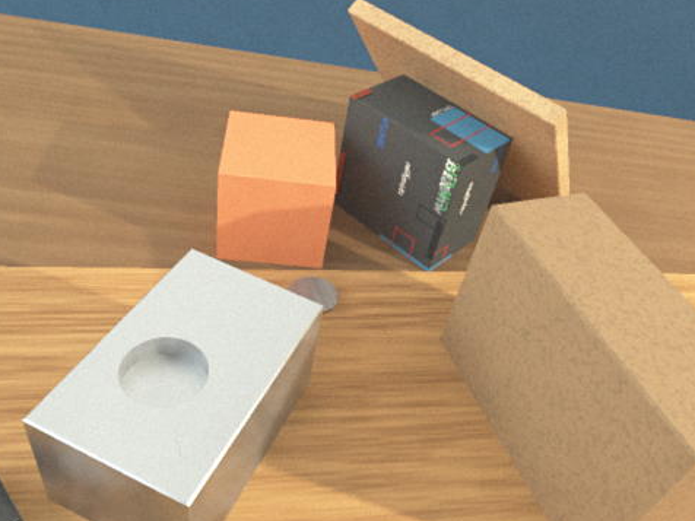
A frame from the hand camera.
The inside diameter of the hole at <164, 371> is 2 cm.
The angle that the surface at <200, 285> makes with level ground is 0 degrees.
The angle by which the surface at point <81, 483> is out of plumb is 0 degrees.
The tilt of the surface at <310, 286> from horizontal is 0 degrees.
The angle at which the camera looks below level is 42 degrees.
